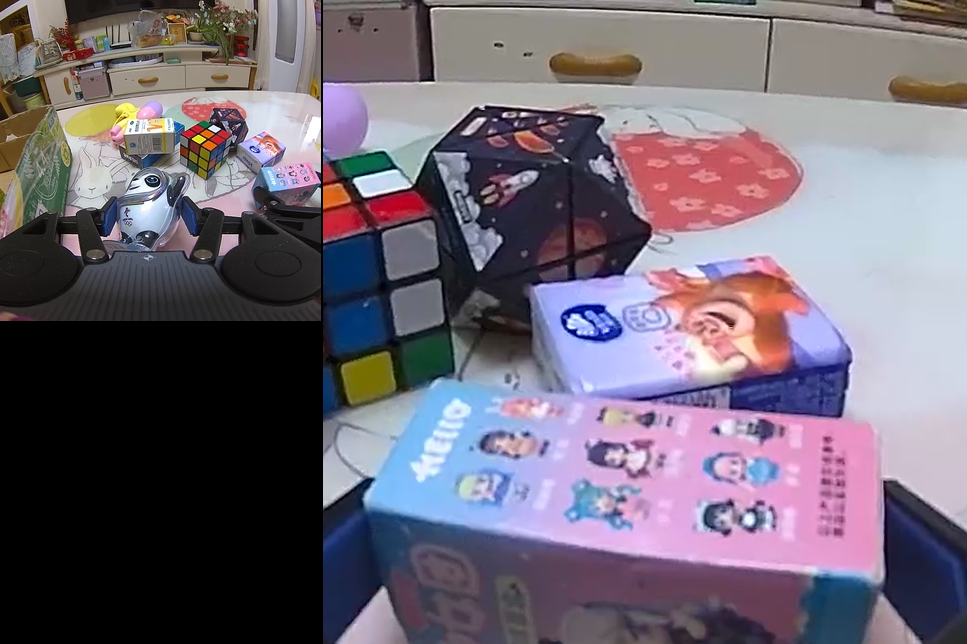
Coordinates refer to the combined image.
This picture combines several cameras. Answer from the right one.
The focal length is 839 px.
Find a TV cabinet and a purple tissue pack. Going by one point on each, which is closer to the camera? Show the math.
TV cabinet: pixel (638, 38), depth ≈ 123.4 cm
Purple tissue pack: pixel (694, 343), depth ≈ 20.1 cm
Comparison: 20.1 < 123.4
Answer: purple tissue pack
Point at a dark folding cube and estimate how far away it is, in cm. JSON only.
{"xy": [528, 208], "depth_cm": 21.7}
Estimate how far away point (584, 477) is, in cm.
11.8
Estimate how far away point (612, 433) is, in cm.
12.6
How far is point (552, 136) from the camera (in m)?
0.232
